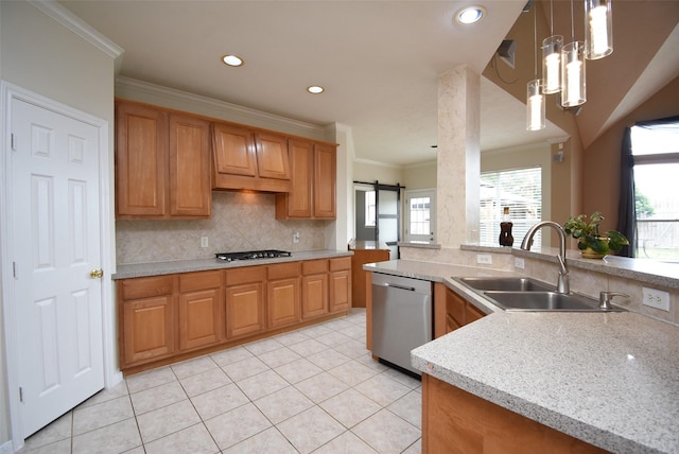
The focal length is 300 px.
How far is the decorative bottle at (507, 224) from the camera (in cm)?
251.4
